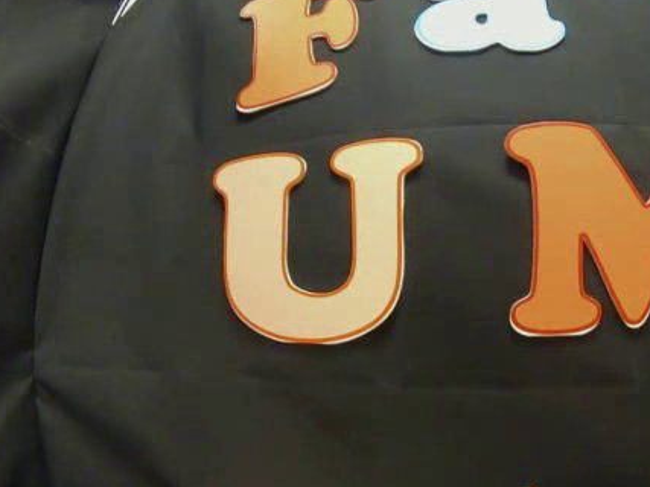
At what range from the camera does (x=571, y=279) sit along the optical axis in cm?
55.7

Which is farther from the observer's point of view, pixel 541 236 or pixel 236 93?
pixel 236 93

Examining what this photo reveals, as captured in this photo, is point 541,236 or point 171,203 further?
point 171,203

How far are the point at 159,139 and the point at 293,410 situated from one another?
0.531 m

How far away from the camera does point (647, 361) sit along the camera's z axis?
1.679 ft

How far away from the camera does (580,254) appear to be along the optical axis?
1.827ft

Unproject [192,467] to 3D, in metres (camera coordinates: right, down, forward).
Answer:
(-0.215, 0.378, 0.653)

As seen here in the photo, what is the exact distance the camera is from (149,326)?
69.9 centimetres

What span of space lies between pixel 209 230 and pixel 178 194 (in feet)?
0.299

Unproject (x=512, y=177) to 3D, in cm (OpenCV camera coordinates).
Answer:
(24.5, -10.5, 60.8)

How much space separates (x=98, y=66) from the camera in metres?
0.827

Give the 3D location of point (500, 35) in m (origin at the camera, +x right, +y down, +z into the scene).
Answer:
(0.254, -0.374, 0.658)

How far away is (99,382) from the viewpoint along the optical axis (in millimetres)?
670

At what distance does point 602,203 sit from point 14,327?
34.10 inches

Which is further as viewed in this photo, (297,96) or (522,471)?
(297,96)

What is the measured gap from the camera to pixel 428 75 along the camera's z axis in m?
0.680

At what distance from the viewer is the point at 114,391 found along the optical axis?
0.671 meters

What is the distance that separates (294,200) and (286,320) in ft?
0.634

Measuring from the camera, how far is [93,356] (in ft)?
2.235

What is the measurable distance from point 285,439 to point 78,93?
0.772 m

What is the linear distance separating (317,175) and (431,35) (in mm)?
313
